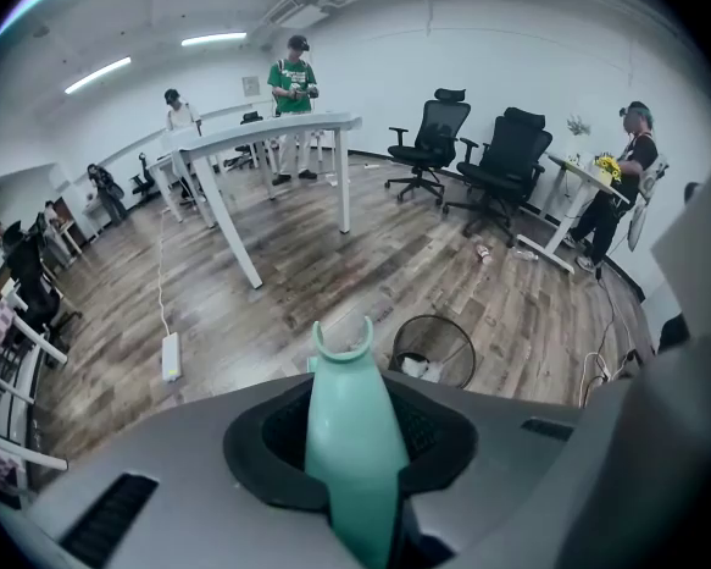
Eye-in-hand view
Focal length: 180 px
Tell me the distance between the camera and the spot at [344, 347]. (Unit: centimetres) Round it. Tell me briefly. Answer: Around 74 centimetres.
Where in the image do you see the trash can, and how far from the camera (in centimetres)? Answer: [432, 351], 73 centimetres
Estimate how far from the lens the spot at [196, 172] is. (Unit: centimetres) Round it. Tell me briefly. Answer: Looks like 45 centimetres.
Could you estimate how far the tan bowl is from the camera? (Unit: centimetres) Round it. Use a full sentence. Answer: I don't see the tan bowl anywhere in the frame.
